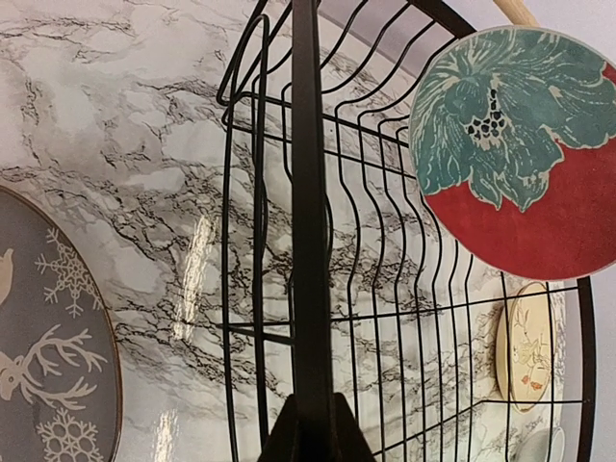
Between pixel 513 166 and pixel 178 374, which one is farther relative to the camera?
pixel 513 166

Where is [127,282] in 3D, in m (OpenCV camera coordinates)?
(-0.115, 0.028, 0.178)

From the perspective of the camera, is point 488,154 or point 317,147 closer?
point 317,147

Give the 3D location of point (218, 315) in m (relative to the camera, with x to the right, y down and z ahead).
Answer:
(-0.063, 0.051, 0.206)

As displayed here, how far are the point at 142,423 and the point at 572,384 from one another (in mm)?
854

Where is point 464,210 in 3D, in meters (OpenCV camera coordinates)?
(0.130, -0.024, 0.261)

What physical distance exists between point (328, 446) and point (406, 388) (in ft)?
0.81

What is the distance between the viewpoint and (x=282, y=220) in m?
0.25

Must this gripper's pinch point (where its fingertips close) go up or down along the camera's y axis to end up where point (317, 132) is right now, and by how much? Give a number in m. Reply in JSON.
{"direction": "up", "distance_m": 0.080}

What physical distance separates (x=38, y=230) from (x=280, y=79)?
238mm

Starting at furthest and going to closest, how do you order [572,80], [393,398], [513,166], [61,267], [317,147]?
[393,398], [513,166], [572,80], [61,267], [317,147]

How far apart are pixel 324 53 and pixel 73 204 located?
11.47 inches

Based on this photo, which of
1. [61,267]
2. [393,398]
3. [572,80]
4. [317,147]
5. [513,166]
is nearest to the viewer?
[317,147]

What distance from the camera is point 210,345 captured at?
198 mm

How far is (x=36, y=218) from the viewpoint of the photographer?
0.14 meters

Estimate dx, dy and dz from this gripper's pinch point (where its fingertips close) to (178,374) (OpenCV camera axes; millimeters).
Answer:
(-87, 34, 89)

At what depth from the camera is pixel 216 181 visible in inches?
8.88

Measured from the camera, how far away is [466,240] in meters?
0.26

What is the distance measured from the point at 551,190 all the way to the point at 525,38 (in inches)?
4.61

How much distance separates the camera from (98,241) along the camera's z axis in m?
0.17

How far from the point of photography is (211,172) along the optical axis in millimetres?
225

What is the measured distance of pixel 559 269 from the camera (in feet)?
0.66

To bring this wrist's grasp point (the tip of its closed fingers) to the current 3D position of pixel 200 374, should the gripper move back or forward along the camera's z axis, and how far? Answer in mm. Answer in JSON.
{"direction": "forward", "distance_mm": 97}

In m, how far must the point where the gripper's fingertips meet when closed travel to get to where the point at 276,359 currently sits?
0.14

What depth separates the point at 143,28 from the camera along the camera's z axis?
0.21 m

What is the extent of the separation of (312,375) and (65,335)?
15.5cm
